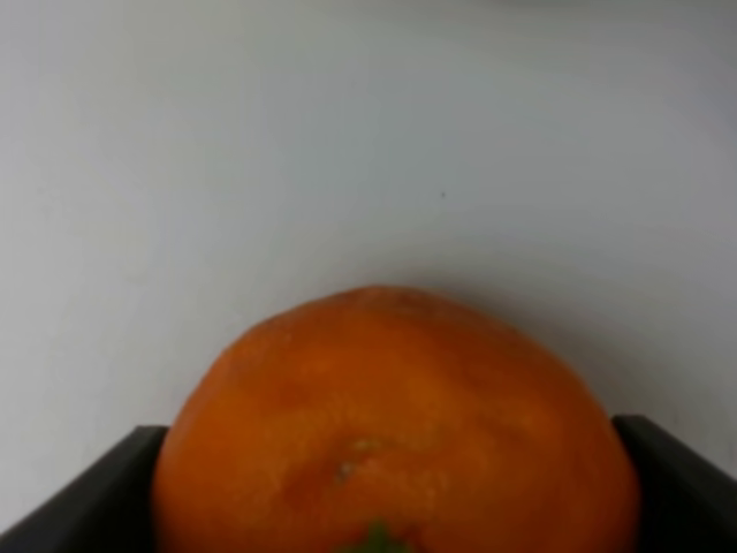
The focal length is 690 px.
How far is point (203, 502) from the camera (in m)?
0.089
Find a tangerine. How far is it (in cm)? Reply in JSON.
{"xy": [392, 427], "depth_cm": 8.6}
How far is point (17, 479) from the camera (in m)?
0.146
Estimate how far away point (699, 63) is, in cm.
14.5
